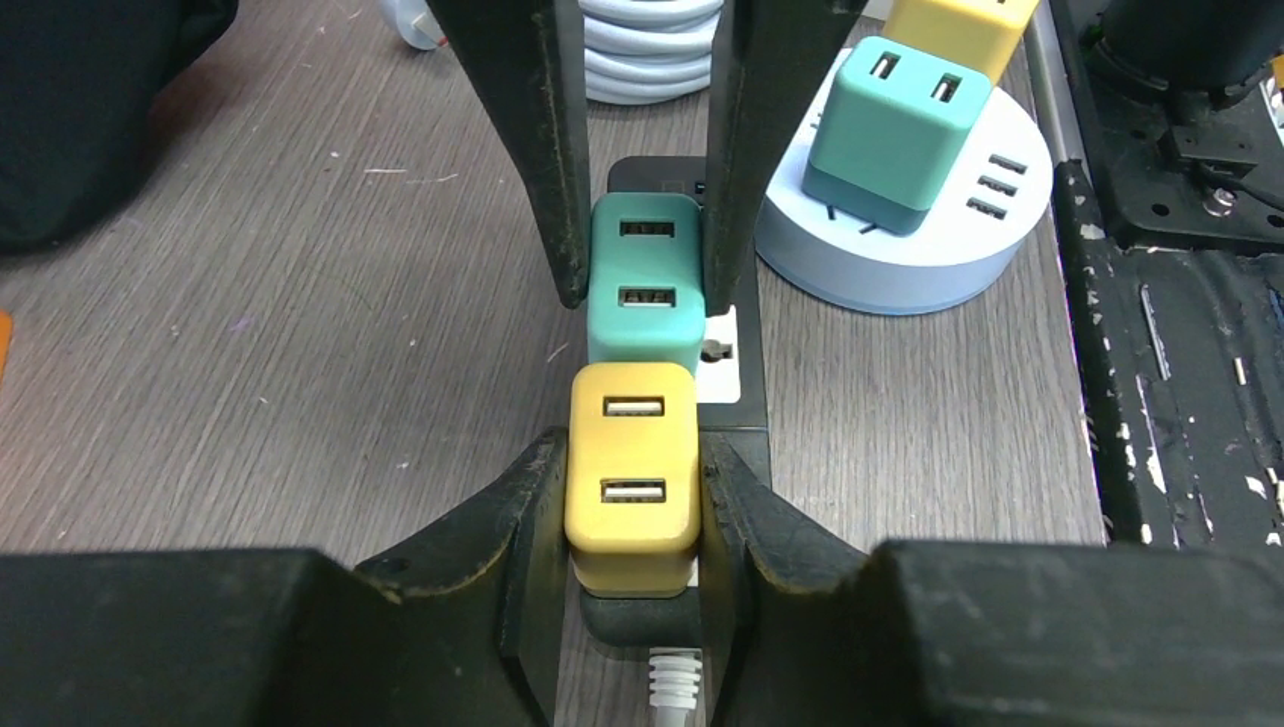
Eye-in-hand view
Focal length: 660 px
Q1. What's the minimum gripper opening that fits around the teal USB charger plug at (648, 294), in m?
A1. My estimate is 0.024 metres.

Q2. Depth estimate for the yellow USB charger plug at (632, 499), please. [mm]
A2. That's 122 millimetres.

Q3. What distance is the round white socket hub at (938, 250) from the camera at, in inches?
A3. Roughly 8.2 inches from the viewpoint.

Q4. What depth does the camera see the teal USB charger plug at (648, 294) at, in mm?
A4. Maybe 143 millimetres.

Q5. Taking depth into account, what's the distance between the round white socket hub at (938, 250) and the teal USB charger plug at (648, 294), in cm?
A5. I'd say 11.7 centimetres.

